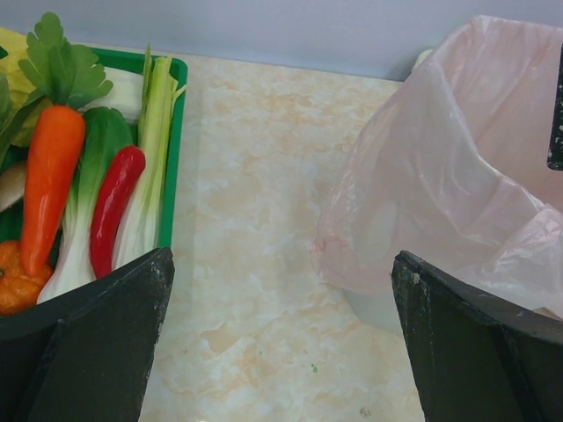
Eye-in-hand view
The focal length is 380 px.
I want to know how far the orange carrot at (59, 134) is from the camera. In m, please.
approx. 0.37 m
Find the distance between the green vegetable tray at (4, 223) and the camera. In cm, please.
approx. 40 cm
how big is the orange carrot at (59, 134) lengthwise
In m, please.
approx. 0.16 m
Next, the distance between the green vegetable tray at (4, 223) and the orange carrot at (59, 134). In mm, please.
approx. 118 mm
